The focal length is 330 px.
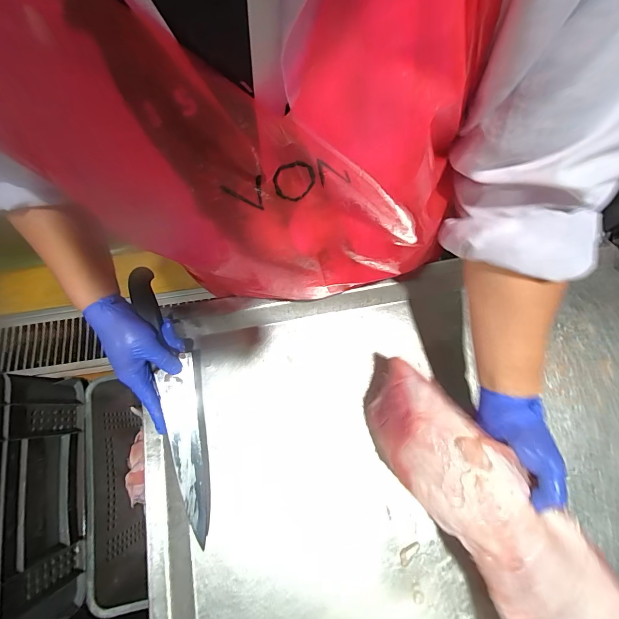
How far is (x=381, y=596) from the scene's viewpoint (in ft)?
1.422

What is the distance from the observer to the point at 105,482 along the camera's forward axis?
820 mm

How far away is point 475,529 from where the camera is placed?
12.88 inches

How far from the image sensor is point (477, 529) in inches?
12.84

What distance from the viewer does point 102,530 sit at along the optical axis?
79.3 cm

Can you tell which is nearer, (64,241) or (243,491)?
(64,241)

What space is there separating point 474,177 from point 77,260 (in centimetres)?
41.7

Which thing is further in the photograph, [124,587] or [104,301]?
[124,587]

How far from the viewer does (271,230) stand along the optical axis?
28.2 centimetres

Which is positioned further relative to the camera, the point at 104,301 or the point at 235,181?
the point at 104,301

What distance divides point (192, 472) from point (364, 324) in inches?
12.65

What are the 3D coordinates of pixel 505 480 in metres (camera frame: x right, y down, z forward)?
(0.193, 0.168, 0.325)

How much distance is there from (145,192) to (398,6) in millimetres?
182

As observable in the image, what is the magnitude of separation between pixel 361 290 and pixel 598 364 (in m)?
0.379

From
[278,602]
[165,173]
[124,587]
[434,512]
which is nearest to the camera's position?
[165,173]

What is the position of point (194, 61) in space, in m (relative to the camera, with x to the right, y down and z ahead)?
(-0.056, -0.121, 0.161)

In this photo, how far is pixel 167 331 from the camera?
43.9 centimetres

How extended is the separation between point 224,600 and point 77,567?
521 mm

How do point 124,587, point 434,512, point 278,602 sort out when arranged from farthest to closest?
point 124,587, point 278,602, point 434,512

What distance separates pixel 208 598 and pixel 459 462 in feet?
1.204

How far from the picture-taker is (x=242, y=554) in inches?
17.46

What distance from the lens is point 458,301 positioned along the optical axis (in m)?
0.526

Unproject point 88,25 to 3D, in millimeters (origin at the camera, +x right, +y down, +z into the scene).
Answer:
(-101, -129, 151)
